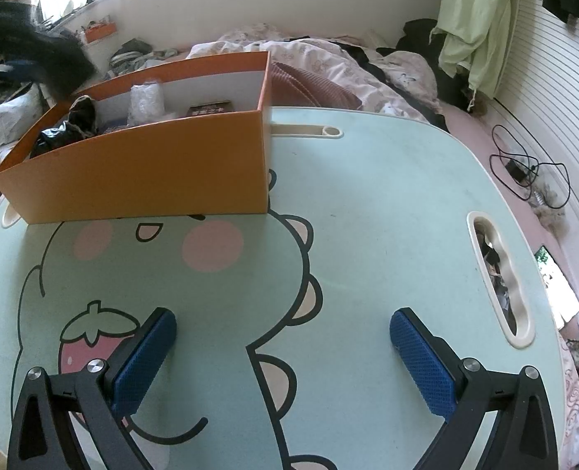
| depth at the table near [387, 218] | 5.8 in. |
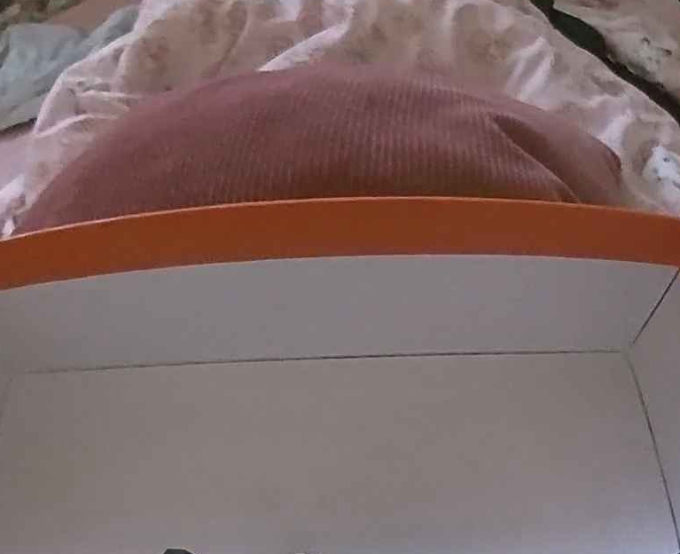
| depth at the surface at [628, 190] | 14.0 in. |
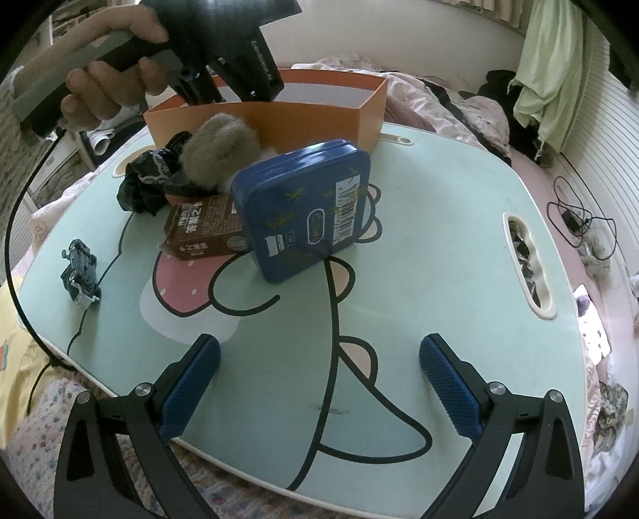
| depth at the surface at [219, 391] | 3.9 in. |
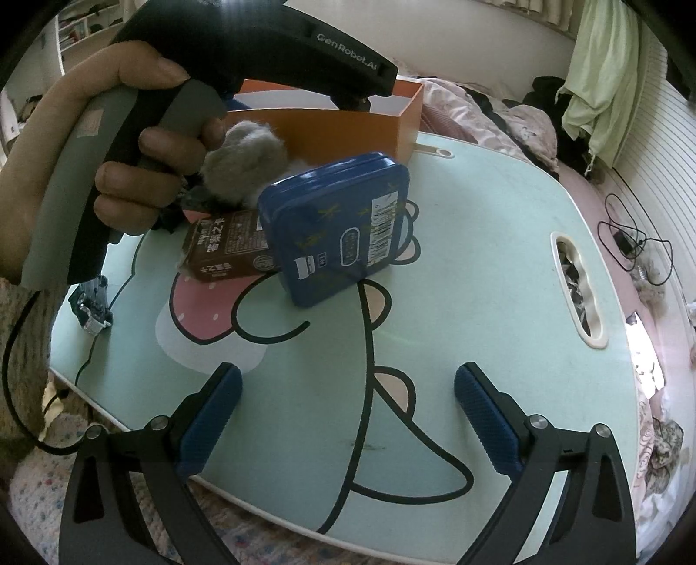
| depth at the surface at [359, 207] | 3.9 in. |
